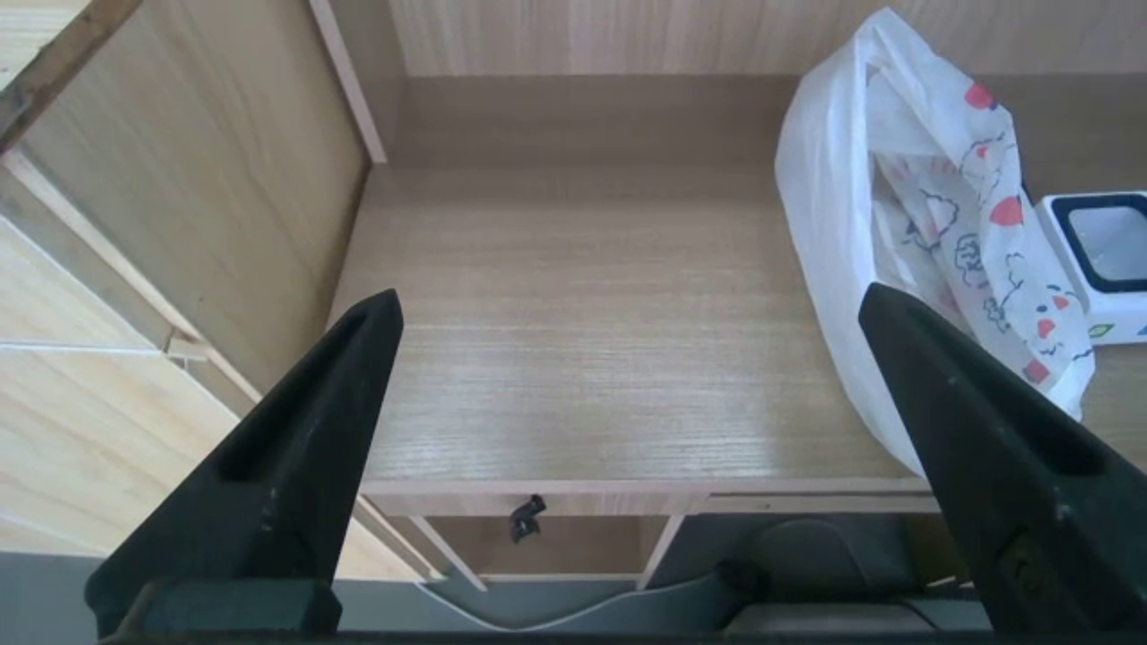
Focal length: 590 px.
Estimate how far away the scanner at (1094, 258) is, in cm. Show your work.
Physical size: about 12.3 cm
Opposite edges: (1092, 194), (1099, 345)
Size in the image = sqrt((1099 - 1092)^2 + (345 - 194)^2) = 151 px
Distance = focal length * physical size / size in the image = 590 * 12.3 / 151 = 48.1 cm
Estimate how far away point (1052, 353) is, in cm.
35.3
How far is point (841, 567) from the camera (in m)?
1.06
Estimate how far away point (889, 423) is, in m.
0.39
